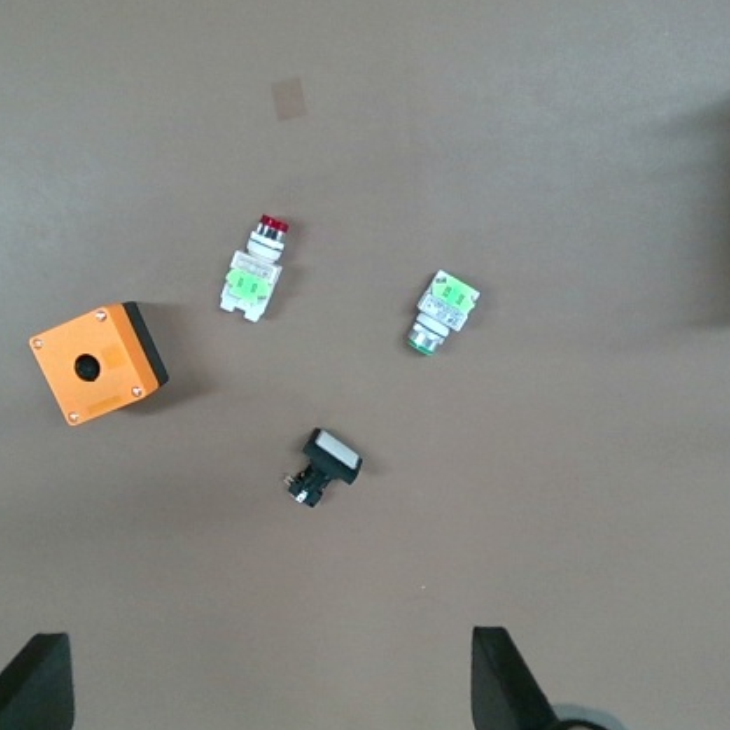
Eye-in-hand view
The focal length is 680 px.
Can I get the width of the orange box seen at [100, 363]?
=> About 8.8 cm.
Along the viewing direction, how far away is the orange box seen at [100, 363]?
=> About 52.6 cm.
